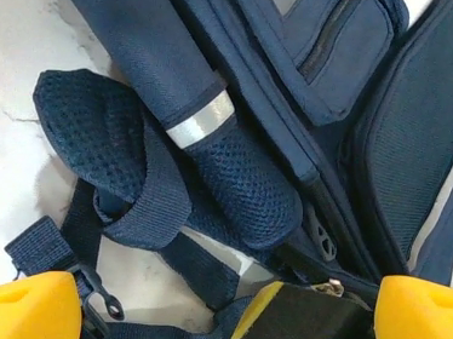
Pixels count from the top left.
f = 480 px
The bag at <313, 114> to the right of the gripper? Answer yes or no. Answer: yes
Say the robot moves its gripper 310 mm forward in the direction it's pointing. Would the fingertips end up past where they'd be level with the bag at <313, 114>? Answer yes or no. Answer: yes
